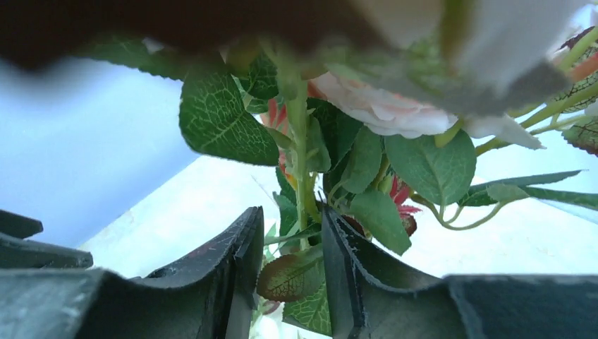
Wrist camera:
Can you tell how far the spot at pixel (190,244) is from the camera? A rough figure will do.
52 centimeters
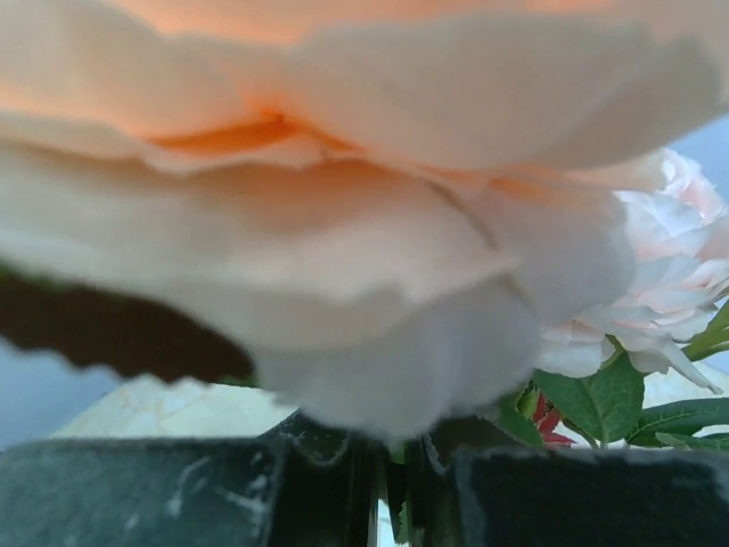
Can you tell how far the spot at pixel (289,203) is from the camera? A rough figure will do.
6 centimeters
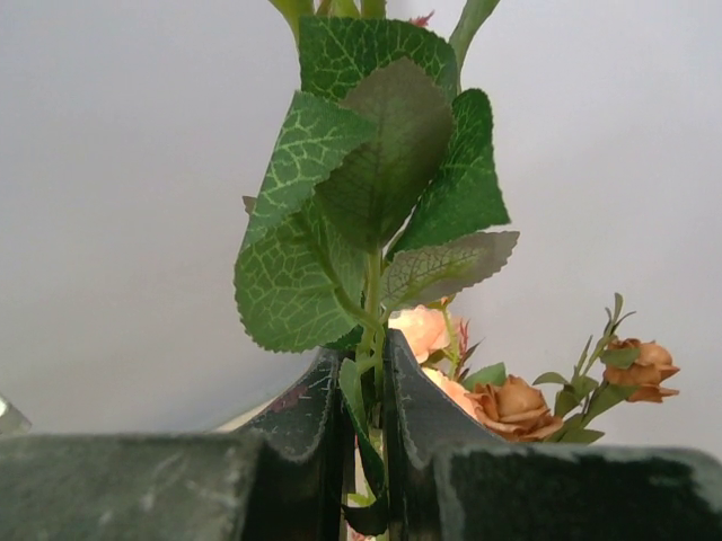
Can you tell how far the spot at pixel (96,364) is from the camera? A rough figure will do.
66 centimeters
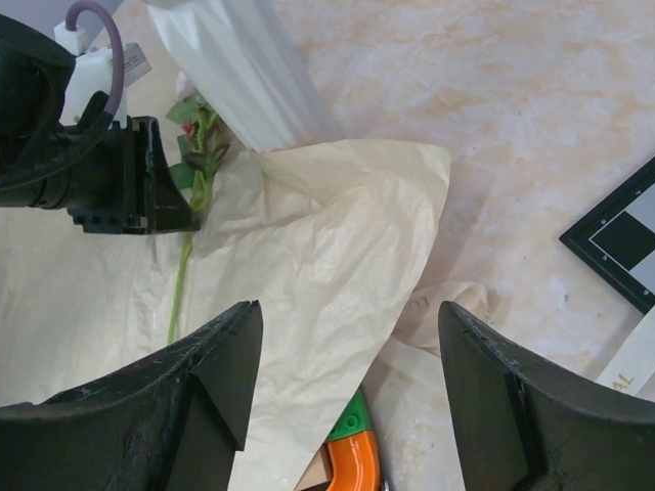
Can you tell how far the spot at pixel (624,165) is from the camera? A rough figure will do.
35 centimeters
